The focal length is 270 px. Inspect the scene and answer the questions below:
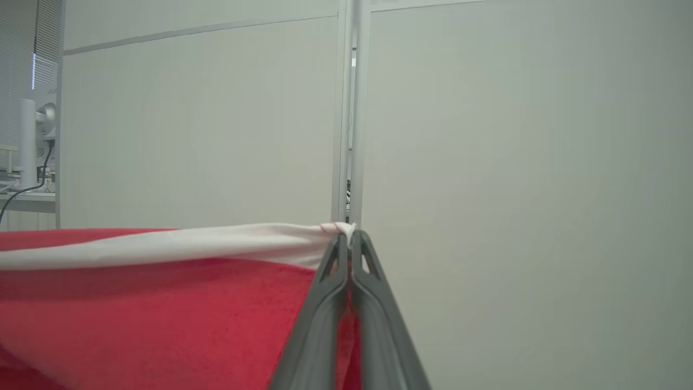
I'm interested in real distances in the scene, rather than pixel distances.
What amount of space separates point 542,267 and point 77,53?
4.789ft

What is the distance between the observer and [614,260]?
0.510m

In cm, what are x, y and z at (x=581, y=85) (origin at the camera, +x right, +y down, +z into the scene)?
(46.2, -25.8, 50.6)

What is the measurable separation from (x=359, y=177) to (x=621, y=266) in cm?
56.2

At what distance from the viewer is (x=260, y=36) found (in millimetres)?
660

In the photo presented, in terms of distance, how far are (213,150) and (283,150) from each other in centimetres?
21.1

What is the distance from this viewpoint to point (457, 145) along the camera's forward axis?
1.890 feet

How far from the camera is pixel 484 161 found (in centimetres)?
56.5

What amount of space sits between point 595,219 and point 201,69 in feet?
3.254

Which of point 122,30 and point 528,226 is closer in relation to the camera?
point 528,226

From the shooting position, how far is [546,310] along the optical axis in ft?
1.794

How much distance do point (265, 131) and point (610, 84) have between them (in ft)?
2.435

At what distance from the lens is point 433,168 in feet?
1.943

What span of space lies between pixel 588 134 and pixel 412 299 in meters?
0.493

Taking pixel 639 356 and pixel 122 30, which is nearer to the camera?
pixel 639 356

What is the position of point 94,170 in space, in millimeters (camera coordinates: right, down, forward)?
(-815, -152, 839)

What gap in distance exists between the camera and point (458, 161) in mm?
578

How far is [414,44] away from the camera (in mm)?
583

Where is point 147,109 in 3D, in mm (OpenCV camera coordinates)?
(-580, -313, 763)

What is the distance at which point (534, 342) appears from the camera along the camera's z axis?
555 millimetres
